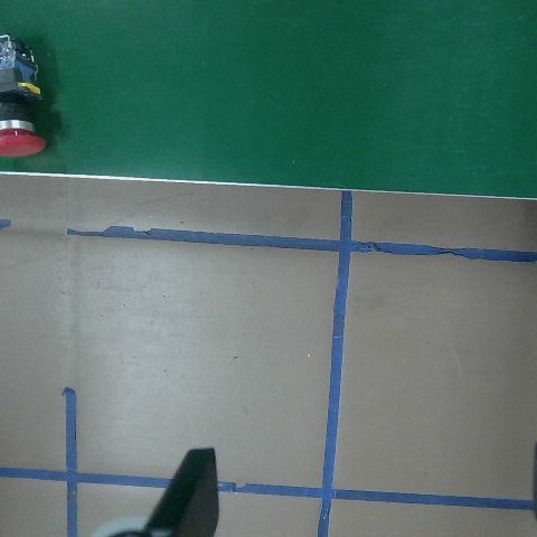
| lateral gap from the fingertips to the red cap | Left: 24.3 cm. |
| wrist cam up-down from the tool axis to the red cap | Up: 12.3 cm. |
